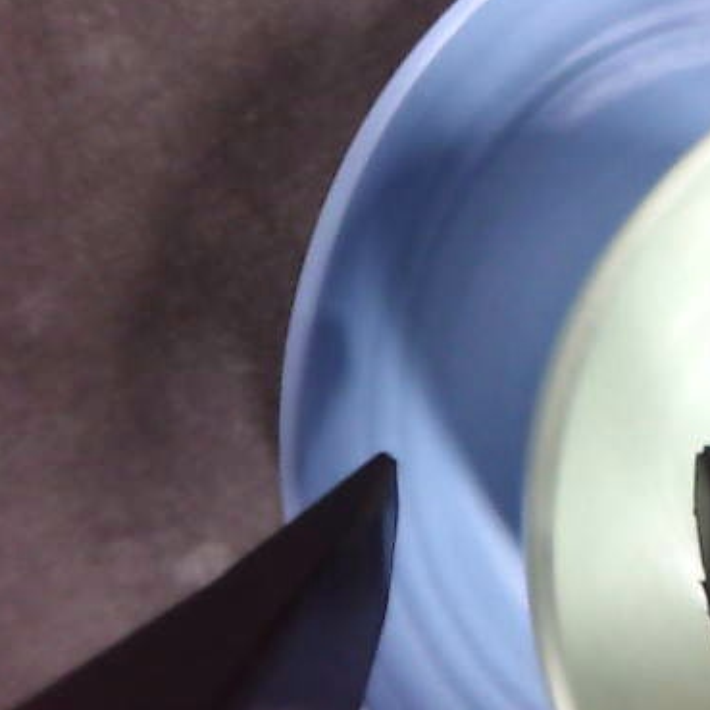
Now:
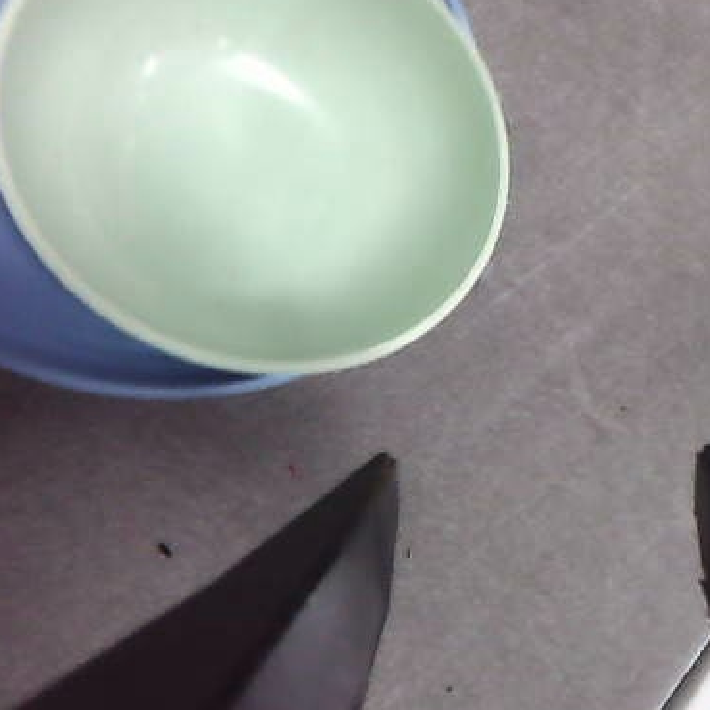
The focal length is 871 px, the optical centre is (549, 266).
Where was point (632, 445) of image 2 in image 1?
out of view
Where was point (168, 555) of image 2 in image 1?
out of view
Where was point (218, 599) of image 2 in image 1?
on the gripper
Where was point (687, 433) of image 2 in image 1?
out of view
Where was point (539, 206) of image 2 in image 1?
out of view
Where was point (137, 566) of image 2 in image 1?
out of view
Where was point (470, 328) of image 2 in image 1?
out of view
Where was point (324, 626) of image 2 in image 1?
on the gripper
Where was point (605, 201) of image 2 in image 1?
out of view
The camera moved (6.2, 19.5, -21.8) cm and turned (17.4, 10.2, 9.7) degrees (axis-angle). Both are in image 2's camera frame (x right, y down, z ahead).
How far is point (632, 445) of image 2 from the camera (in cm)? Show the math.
In image 1: out of view, so can't triangulate
Depth by eye ≈ 33.9 cm
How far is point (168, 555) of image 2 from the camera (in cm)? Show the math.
In image 1: out of view, so can't triangulate
Depth by eye ≈ 26.3 cm
